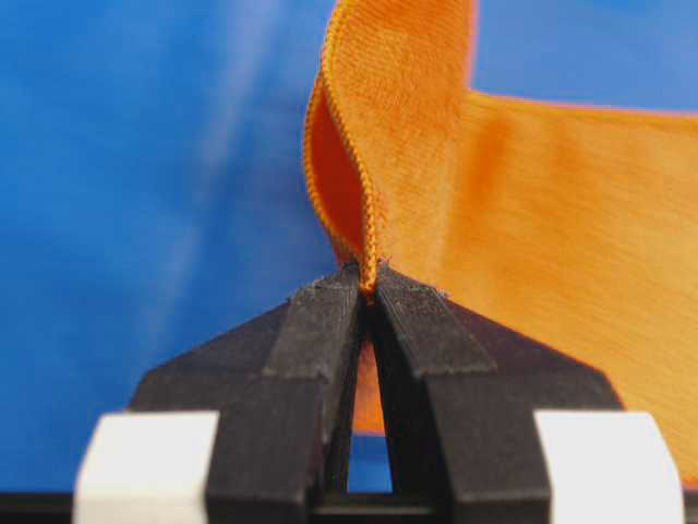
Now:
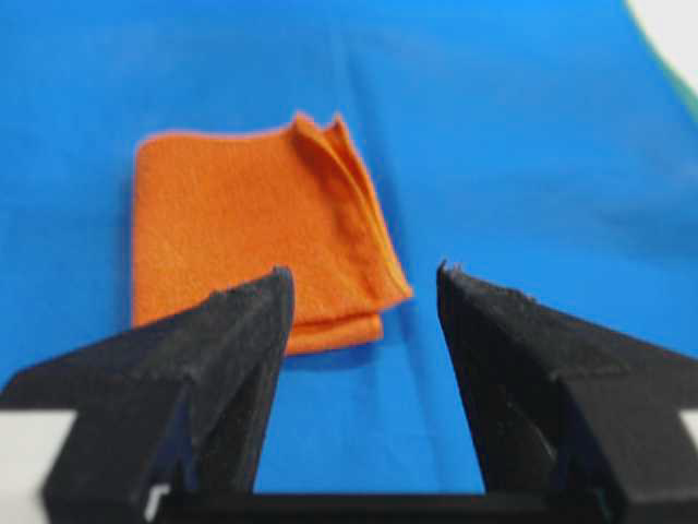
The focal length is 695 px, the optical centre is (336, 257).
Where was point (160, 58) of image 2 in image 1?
out of view
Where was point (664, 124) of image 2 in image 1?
out of view
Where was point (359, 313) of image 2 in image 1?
out of view
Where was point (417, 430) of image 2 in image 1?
out of view
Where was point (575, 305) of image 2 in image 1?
out of view
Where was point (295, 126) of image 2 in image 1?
out of view
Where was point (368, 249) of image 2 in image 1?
out of view
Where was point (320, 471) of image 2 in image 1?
out of view
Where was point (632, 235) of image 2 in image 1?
out of view
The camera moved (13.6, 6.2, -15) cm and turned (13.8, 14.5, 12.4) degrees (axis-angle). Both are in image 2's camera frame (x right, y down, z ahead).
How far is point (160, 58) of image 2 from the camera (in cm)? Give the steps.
Match in image 1: out of view, so can't triangulate
Depth ≈ 51.0 cm
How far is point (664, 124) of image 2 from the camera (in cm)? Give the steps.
Match in image 1: out of view, so can't triangulate
Depth ≈ 49.3 cm
